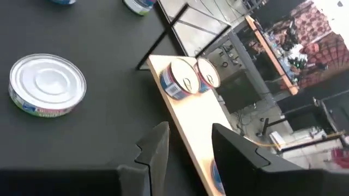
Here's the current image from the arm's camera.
[request] How far back from the lens is the silver-topped tin located at 48,84? Measure in meters.
[reply] 0.23
[request] Between the spot at pixel 258,38 and the shelf located at 188,116, which is nearer the lens?
[reply] shelf located at 188,116
[request] How long would a straight line from the silver-topped tin located at 48,84 to the spot at pixel 313,63 be? Measure in meters.
[reply] 3.60
[request] how far apart the shelf located at 188,116 and the spot at pixel 184,81
Measure in meters.
[reply] 0.08
[request] What depth does the camera see the spot at pixel 320,78 at? Measure in meters.
[reply] 2.80
[request] I'd like to know the distance between the spot at pixel 316,16 and the spot at pixel 96,116. Measure in meters.
[reply] 3.74
[request] I'd like to know the distance between the spot at pixel 339,48 and the spot at pixel 320,78. Measure in meters.
[reply] 0.50
